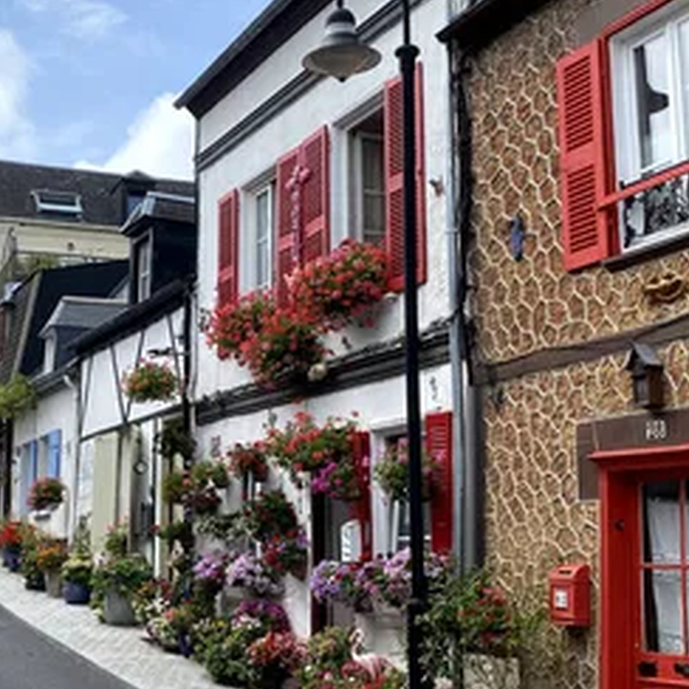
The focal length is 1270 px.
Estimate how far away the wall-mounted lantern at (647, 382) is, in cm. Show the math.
Endpoints: (638, 343), (654, 412)
Real span ≈ 40.3 cm
Apparent span = √((654 − 638)² + (412 − 343)²) = 71 px
Depth = focal length × real span / apparent span = 1270 × 40.3 / 71 = 720.9 cm
